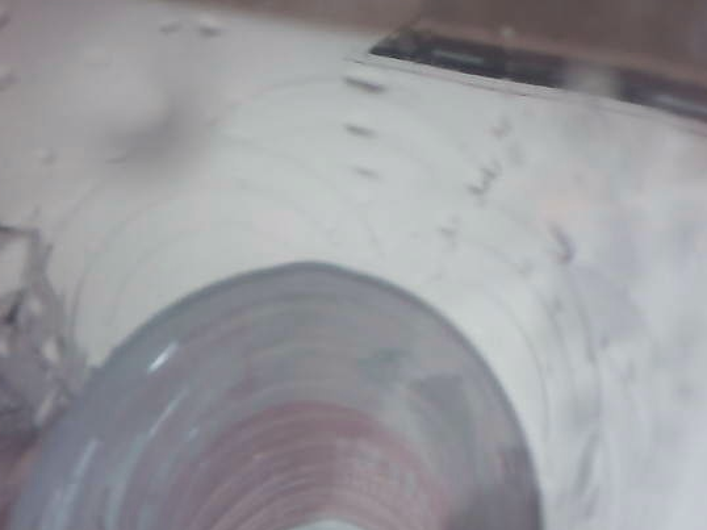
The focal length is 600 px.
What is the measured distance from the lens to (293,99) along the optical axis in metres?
0.419

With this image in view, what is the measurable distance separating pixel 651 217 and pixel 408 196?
0.396ft

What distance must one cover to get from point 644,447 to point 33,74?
50.1 cm

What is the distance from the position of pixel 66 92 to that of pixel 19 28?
0.591 feet

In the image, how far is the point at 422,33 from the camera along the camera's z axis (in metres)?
0.491

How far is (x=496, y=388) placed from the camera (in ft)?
0.731

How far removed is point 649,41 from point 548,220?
242mm

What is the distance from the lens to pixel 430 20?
51.2cm

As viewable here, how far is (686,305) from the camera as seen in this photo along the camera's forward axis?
24.6cm

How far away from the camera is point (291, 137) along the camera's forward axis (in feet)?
1.250

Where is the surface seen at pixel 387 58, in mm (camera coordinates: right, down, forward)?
(26, -157, 460)

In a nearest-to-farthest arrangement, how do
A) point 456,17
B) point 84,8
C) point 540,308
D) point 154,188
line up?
point 540,308 < point 154,188 < point 456,17 < point 84,8

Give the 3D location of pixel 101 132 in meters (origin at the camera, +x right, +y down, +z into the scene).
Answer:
(-0.166, -0.087, 0.402)

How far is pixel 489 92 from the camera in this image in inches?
15.98

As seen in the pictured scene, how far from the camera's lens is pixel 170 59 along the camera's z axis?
490 mm

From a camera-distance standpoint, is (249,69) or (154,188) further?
(249,69)

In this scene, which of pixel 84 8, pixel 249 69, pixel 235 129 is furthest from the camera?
pixel 84 8

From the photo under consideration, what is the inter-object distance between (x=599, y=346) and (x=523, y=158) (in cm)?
14.2

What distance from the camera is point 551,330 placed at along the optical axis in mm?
243

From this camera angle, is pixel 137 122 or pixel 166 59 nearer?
pixel 137 122

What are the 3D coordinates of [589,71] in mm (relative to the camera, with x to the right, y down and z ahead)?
(163, -133, 416)

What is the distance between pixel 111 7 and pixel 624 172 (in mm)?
512

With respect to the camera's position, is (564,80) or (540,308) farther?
(564,80)
